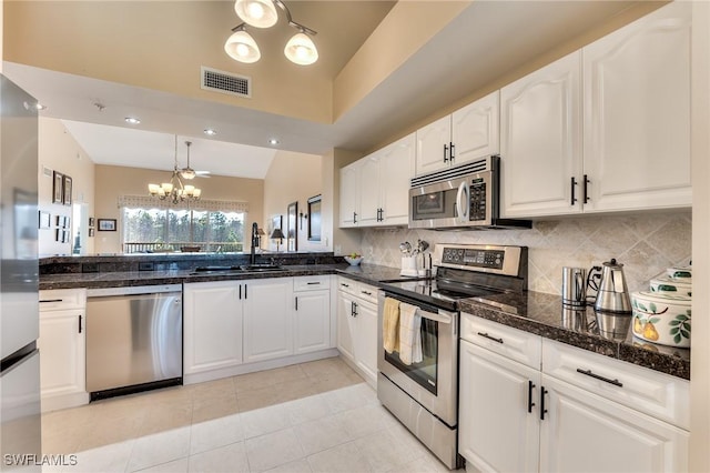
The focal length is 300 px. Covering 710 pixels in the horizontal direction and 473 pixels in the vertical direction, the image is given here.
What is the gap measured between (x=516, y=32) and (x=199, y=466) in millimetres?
2993

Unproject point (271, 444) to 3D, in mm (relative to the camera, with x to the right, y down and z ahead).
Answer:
(-519, 1288, 1869)

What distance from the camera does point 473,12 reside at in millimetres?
1520

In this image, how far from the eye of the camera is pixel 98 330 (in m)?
2.28

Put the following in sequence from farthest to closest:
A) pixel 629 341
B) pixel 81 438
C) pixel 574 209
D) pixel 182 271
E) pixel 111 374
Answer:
pixel 182 271, pixel 111 374, pixel 81 438, pixel 574 209, pixel 629 341

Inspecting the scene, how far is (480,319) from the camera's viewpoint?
1.54 meters

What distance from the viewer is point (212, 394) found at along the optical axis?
8.08 feet

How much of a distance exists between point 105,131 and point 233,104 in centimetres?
524

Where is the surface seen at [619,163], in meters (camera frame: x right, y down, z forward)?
(1.11, -0.31, 1.27)

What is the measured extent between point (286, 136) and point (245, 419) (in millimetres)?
2652

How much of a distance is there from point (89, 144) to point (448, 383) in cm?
831

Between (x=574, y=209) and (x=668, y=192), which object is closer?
(x=668, y=192)

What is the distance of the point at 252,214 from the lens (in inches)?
346

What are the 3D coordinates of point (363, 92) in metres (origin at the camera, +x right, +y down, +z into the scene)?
(0.07, -1.17, 2.46)

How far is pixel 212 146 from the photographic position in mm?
6617

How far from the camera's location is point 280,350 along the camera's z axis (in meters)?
2.94

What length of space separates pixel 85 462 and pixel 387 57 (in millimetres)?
3119

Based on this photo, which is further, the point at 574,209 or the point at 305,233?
the point at 305,233

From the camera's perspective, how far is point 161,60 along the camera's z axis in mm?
2285

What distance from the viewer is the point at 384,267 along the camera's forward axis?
3.44m

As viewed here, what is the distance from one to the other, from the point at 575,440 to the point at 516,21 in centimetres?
195

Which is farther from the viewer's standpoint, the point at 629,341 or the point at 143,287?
the point at 143,287

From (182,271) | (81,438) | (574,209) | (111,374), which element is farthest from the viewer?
(182,271)
